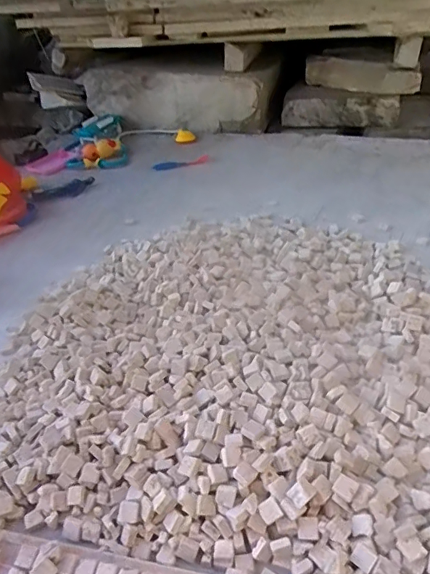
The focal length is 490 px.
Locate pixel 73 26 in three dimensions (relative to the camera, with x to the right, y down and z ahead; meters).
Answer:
(-0.300, -0.552, 1.023)

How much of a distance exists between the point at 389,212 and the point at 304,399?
0.445 m

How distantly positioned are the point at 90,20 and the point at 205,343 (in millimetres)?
818

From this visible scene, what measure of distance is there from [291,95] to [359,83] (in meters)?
0.159

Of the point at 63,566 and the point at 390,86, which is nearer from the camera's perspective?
the point at 63,566

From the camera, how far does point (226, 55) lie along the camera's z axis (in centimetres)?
109.3

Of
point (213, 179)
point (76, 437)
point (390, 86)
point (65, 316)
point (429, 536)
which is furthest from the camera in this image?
point (390, 86)

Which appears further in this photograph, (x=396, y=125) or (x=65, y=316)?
(x=396, y=125)

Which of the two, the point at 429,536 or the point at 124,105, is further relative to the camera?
the point at 124,105

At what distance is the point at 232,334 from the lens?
1.751ft

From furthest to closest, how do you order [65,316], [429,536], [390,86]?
1. [390,86]
2. [65,316]
3. [429,536]

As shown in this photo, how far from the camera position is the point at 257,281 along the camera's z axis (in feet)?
1.994

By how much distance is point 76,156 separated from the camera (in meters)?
1.065

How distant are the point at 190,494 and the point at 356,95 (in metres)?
0.980

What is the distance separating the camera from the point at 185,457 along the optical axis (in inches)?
16.73

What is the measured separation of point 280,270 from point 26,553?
0.407 metres

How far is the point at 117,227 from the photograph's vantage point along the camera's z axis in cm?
83.2

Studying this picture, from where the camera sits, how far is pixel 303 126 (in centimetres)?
117.1

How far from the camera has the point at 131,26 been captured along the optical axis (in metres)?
1.000

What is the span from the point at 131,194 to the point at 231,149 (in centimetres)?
25.2

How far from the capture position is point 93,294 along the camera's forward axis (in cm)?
65.2

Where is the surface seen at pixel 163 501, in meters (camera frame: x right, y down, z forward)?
(-0.042, 0.177, 0.404)

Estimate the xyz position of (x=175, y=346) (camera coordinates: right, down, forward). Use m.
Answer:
(-0.044, 0.065, 0.536)
